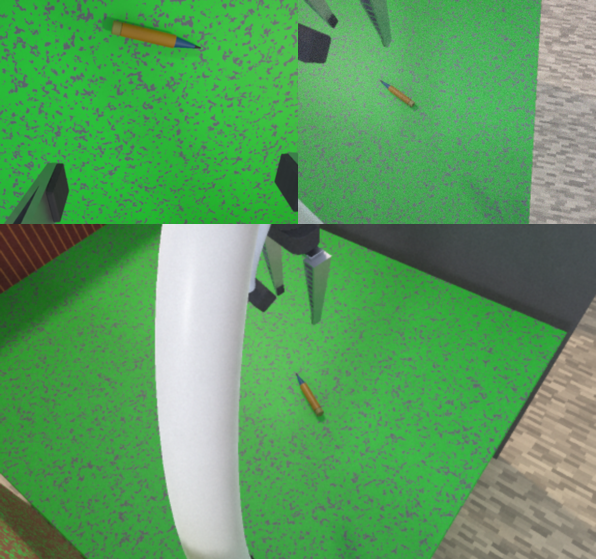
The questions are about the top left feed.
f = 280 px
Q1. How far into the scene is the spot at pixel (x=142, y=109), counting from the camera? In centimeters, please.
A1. Roughly 38.3 cm from the viewpoint.

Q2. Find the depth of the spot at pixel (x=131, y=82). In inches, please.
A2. 14.3 in, roughly.

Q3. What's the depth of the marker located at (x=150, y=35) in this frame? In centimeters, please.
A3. The depth is 32.1 cm.

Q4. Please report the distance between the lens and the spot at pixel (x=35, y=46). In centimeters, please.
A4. The spot at pixel (x=35, y=46) sits about 33.2 cm away.

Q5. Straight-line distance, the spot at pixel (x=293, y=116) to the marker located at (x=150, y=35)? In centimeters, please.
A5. I get 23.6 cm.

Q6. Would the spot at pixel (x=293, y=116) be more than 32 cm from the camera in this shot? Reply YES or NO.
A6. YES

